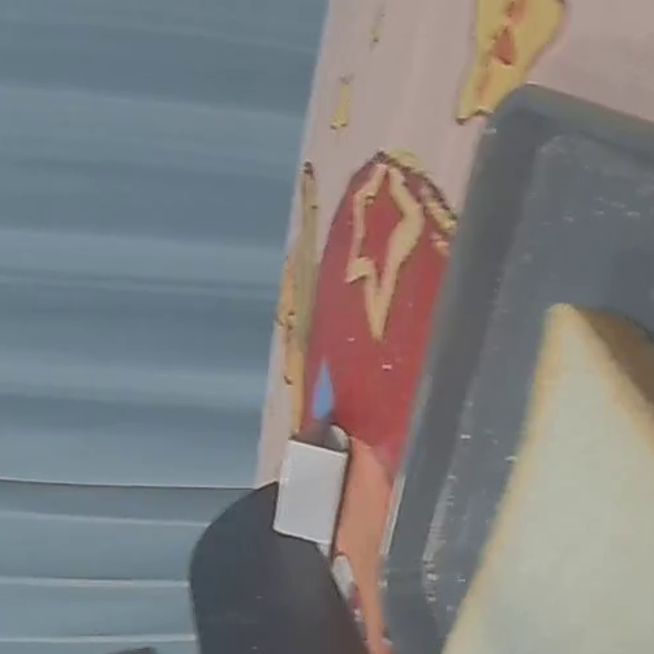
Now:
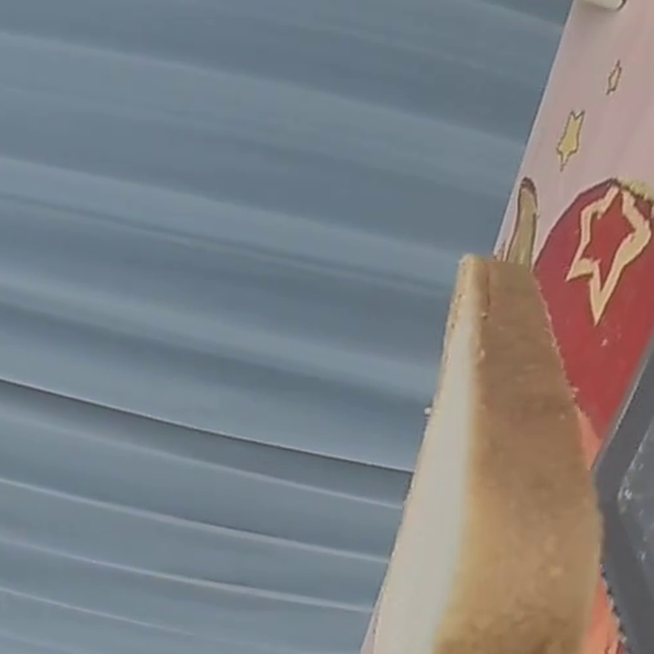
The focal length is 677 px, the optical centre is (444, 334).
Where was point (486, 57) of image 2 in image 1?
[276, 34]
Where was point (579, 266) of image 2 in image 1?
[355, 267]
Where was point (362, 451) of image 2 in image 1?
[213, 476]
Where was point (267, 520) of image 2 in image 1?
[129, 564]
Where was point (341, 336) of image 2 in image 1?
[169, 358]
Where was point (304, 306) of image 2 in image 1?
[123, 331]
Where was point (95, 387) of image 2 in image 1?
out of view
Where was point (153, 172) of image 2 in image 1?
out of view
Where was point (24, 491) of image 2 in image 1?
out of view
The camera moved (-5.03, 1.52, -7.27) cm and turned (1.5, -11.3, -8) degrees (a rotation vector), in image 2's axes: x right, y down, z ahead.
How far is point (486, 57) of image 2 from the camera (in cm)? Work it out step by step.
Match in image 1: (276, 34)
Lens distortion: too large to triangulate
Depth by eye ≈ 94.7 cm
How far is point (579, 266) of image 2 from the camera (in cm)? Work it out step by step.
Match in image 1: (355, 267)
Lens distortion: small
Corrected for the turn = (355, 267) rotated by (-1.5, 11.3, 8) degrees = (498, 283)
Shift in x = 498 − 579 = -81 px
Pixels from centre = 498 − 444 = 54 px
Depth = (focal length × move right − pixels from centre × move ahead) / shift = (677 × (-5.03) − 54 × (-7.27)) / (-81) = (-3405.31 − (-392.58)) / (-81) = -3012.73 / (-81) = 37.2 cm
